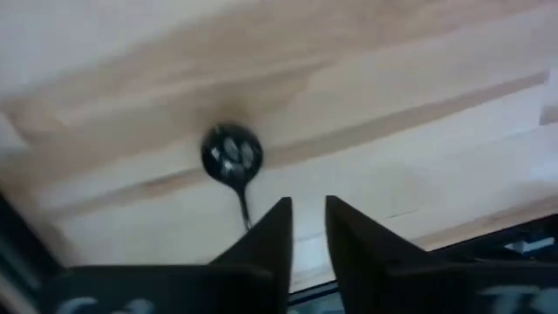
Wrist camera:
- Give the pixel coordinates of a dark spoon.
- (232, 157)
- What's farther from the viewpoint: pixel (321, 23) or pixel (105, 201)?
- Pixel (105, 201).
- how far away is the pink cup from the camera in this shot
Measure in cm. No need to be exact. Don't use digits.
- Not in frame.
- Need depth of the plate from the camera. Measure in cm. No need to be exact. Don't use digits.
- Can't see any plate.
